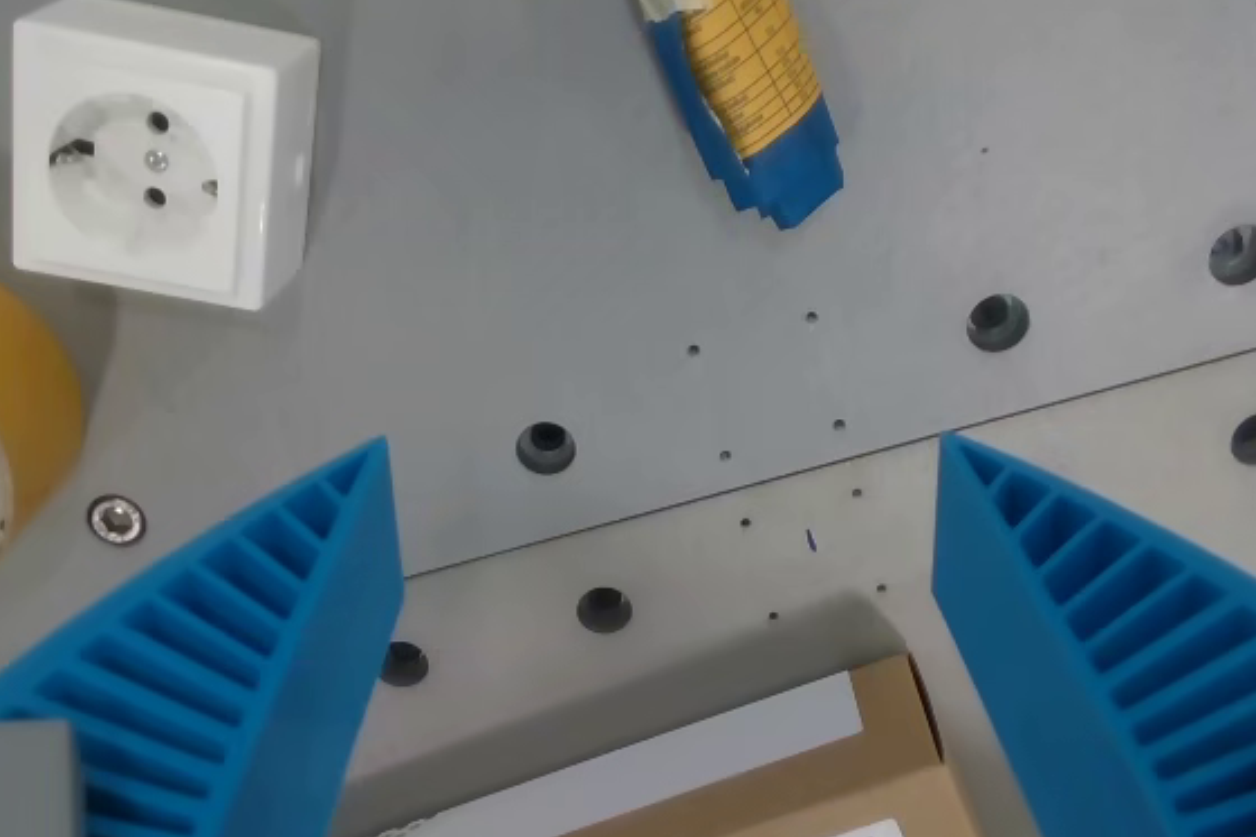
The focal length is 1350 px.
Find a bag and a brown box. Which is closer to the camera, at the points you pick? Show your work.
Bag: at (741, 57), depth ≈ 33.6 cm
Brown box: at (830, 824), depth ≈ 39.9 cm
Comparison: 33.6 < 39.9
Answer: bag
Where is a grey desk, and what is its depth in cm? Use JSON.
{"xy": [499, 227], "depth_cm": 38.7}
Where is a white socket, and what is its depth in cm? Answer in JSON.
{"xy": [158, 146], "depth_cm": 34.2}
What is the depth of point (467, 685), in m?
0.455
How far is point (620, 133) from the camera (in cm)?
37.6
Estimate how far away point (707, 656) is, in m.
0.451
